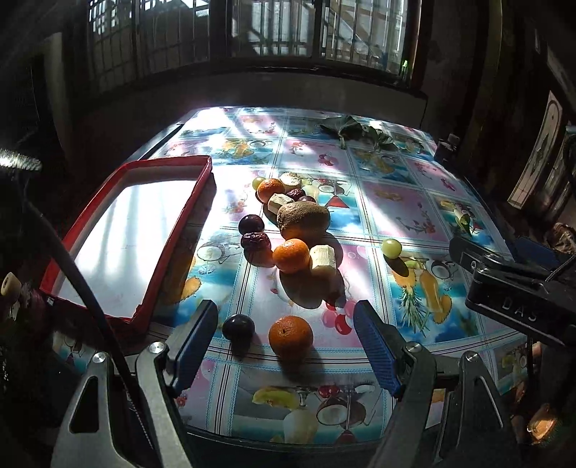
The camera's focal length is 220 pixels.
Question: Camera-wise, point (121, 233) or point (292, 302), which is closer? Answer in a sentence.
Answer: Measured from the camera, the closer of point (121, 233) and point (292, 302) is point (292, 302).

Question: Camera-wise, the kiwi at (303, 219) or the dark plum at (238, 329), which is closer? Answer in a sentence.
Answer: Measured from the camera, the closer of the kiwi at (303, 219) and the dark plum at (238, 329) is the dark plum.

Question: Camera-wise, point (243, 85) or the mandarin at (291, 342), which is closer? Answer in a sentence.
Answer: Measured from the camera, the closer of point (243, 85) and the mandarin at (291, 342) is the mandarin at (291, 342).

